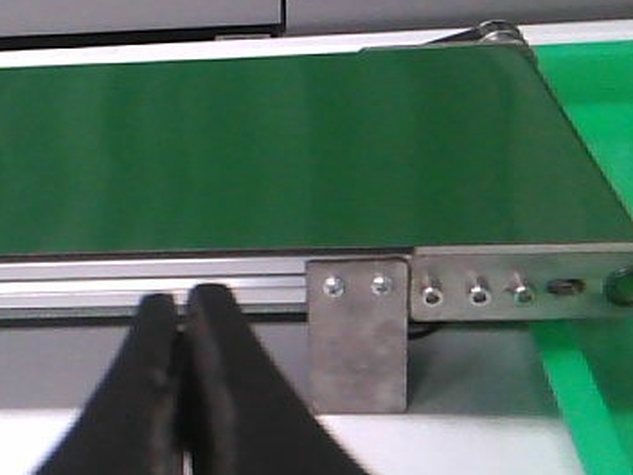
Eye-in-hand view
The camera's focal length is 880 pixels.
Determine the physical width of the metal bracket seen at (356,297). 0.032 metres.
